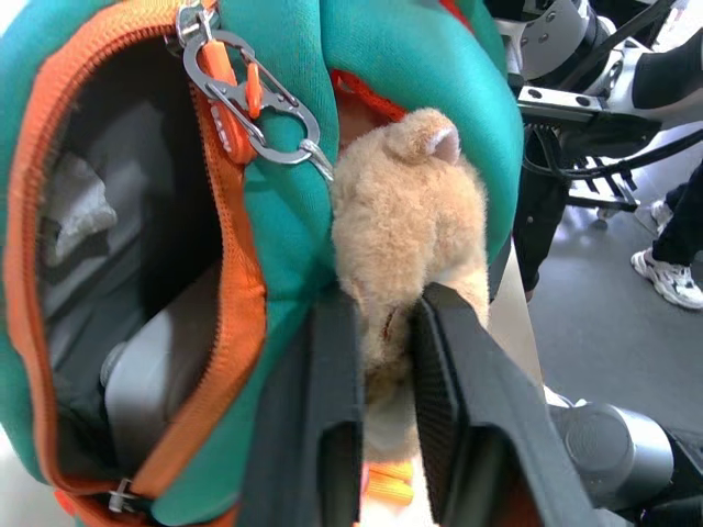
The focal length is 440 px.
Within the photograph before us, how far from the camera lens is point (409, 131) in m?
0.084

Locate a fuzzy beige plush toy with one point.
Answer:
(411, 220)

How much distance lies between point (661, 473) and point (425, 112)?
0.343 metres

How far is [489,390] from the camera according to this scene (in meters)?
0.065

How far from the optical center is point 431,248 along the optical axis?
0.085m

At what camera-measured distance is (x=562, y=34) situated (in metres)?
0.264

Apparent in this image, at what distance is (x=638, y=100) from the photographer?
0.264 m

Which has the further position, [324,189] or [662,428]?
[662,428]

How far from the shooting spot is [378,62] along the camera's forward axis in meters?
0.094

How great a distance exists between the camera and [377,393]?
8.8 cm

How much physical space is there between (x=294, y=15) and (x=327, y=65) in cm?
1.2

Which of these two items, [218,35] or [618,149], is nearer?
[218,35]

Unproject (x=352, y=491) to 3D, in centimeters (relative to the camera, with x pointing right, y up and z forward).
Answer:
(0.0, -3.4, 6.4)

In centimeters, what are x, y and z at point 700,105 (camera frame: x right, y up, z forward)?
(20.6, 9.4, 25.2)

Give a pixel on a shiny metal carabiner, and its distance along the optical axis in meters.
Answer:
[257, 110], 0.087 meters

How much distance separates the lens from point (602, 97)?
0.882 feet

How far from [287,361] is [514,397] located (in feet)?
0.116

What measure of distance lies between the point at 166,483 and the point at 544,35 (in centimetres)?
30.2
